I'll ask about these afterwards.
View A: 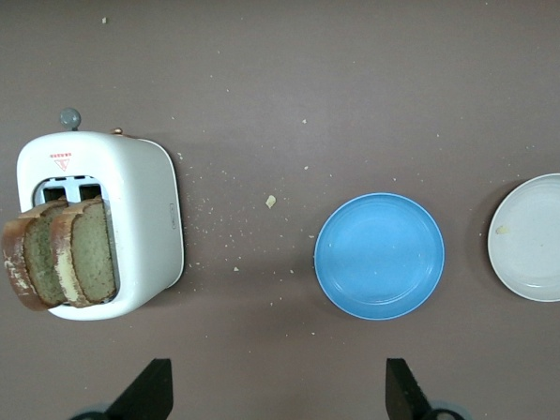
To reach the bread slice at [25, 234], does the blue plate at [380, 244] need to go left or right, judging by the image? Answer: Left.
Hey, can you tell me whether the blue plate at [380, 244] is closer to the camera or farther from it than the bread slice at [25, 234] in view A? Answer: Farther.
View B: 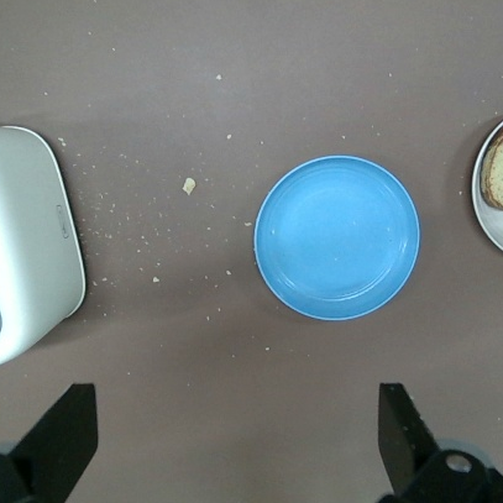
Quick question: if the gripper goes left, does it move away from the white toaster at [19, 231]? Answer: No.
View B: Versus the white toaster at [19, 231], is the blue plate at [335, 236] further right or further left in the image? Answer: Right.
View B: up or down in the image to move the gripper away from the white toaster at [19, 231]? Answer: Down.
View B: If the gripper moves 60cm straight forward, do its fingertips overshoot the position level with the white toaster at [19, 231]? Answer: Yes.
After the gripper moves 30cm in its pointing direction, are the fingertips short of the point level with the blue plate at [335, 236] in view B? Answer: Yes.
